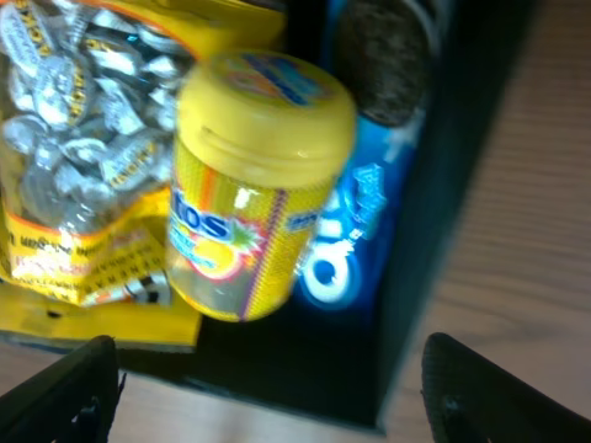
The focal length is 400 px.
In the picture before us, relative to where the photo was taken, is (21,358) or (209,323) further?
(21,358)

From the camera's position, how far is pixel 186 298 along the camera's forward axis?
0.511 feet

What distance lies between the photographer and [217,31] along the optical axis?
0.134 meters

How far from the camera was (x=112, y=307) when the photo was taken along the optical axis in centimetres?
16.5

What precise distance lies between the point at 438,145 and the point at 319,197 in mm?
57

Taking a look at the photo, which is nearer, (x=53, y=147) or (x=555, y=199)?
(x=53, y=147)

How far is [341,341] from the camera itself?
18.0 cm

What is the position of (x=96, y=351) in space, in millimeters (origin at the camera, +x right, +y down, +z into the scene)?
(-42, 27, 81)

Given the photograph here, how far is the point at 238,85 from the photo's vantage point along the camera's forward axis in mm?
110

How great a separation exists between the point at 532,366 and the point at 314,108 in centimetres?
20.2

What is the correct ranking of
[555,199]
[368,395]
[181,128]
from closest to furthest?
[181,128] → [368,395] → [555,199]

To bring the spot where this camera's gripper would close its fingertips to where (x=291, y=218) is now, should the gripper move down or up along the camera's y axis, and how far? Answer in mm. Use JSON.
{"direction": "up", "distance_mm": 35}

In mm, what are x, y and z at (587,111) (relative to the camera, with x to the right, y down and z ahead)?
(123, -46, 176)

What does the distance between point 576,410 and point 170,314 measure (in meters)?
0.231

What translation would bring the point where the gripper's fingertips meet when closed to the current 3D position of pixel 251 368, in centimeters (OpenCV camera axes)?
(-1.1, 2.6, 6.9)

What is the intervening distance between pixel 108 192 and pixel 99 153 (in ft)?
0.049

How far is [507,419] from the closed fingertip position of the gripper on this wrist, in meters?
0.050

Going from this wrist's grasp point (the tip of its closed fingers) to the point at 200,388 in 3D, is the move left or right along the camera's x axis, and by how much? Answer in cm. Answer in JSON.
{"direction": "left", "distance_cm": 3.0}

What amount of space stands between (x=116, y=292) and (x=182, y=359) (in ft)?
0.129

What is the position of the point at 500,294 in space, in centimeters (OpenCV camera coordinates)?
(10.5, 3.8, 21.3)

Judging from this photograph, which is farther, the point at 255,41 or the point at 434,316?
the point at 434,316

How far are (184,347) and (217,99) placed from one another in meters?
0.105

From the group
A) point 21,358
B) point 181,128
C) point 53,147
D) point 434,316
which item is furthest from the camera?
point 21,358

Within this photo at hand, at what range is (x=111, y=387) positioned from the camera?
8.9 centimetres

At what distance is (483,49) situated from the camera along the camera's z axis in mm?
138

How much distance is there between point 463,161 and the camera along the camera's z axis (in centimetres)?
12.8

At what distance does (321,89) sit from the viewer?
11.9cm
